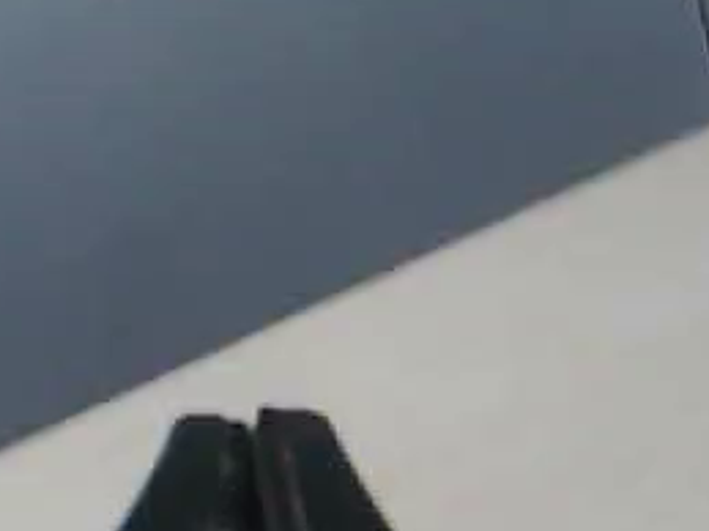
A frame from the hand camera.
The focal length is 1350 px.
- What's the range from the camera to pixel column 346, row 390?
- 634 mm
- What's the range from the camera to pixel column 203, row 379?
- 697 mm
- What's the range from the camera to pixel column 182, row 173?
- 903 mm
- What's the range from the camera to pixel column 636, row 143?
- 960 mm
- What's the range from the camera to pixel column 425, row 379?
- 619 mm
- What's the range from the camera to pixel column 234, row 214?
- 923 mm
